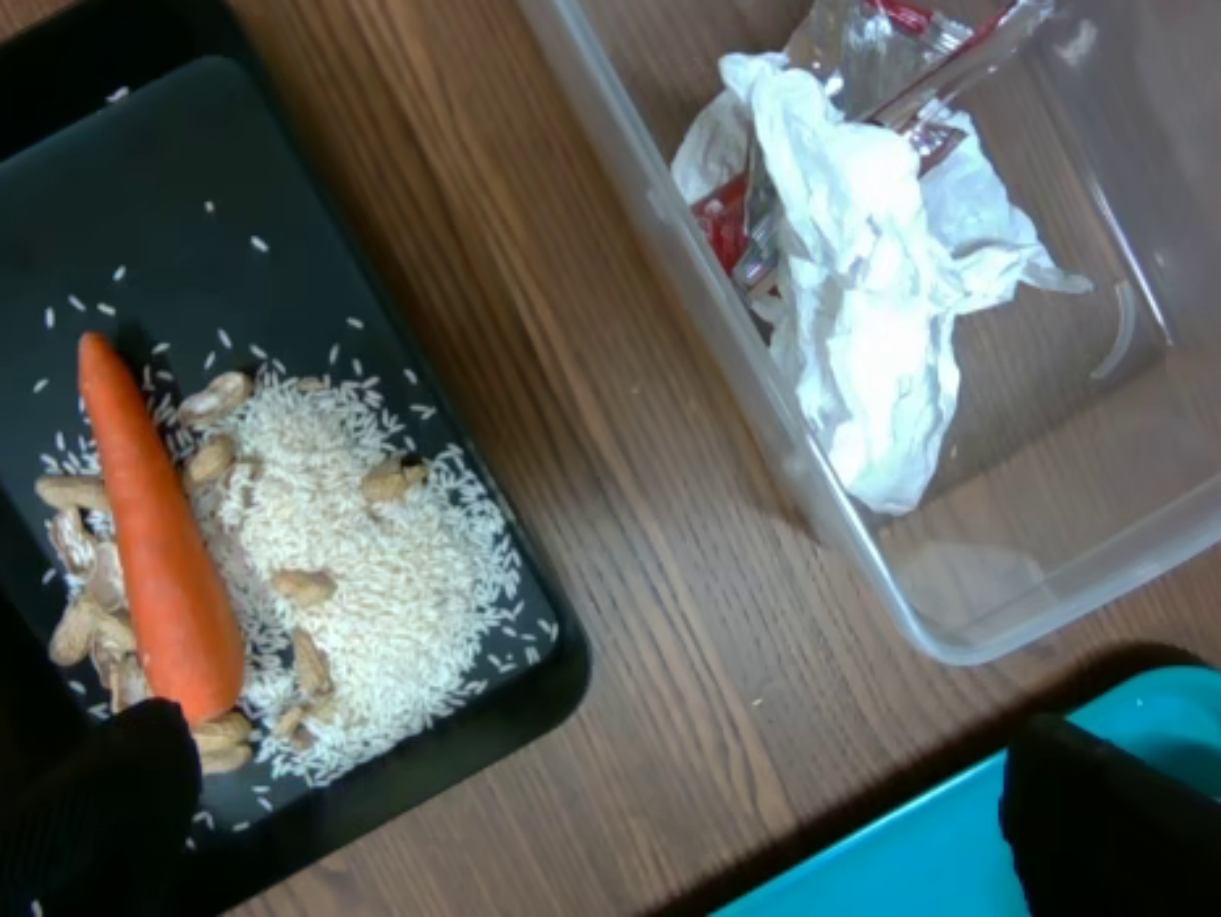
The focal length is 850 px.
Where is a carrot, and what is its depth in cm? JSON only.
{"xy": [176, 598], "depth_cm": 28.1}
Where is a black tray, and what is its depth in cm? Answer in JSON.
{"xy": [27, 179], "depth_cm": 29.2}
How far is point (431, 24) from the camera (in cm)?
30.1
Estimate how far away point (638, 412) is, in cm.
31.5
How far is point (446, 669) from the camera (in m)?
0.31
